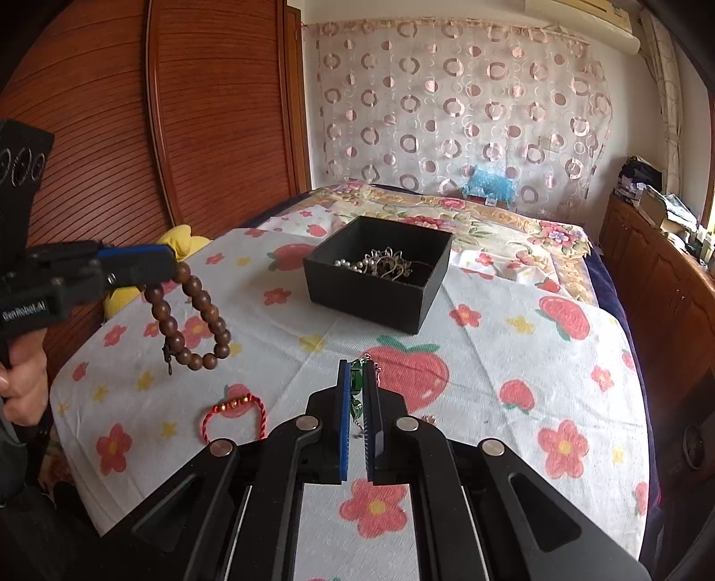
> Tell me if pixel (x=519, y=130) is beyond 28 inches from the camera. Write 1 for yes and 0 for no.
1
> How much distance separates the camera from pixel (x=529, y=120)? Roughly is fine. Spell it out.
fifty-two inches
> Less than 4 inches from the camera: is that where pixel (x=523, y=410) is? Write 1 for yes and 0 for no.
0
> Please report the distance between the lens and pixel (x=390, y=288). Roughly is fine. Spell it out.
ten inches
